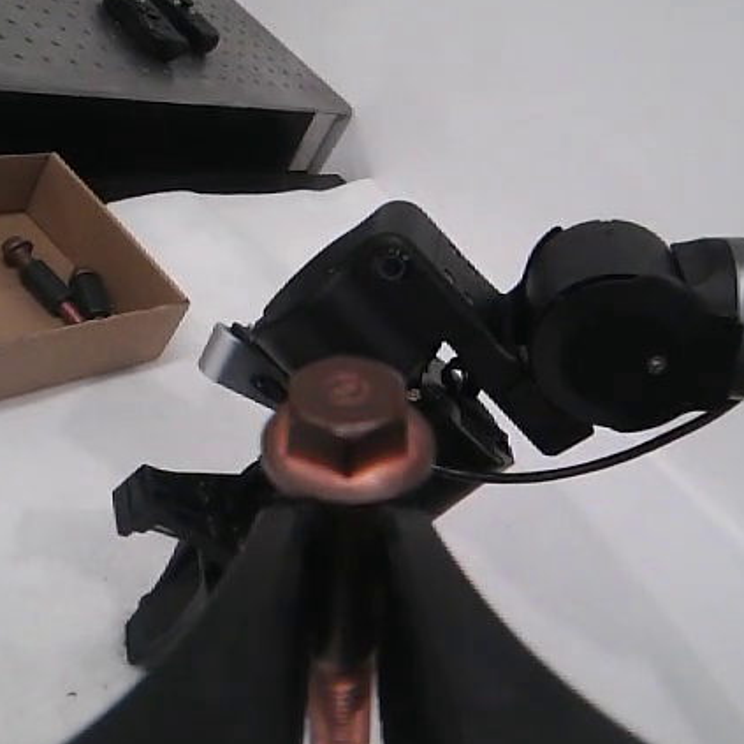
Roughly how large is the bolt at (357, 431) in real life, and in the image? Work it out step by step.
Actual span ≈ 1.9 cm
Edge pixels: (267, 421), (435, 440)
Span in pixels = sqrt((435 - 267)^2 + (440 - 421)^2) = 169 px
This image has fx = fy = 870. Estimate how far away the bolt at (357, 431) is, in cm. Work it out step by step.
Depth = focal length * actual span / span in pixels = 870 * 1.9 / 169 = 9.8 cm
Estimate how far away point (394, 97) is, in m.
0.916
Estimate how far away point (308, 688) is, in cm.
10.9
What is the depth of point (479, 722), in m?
0.069
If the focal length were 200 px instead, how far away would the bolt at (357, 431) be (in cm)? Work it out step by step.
Depth = focal length * actual span / span in pixels = 200 * 1.9 / 169 = 2.2 cm
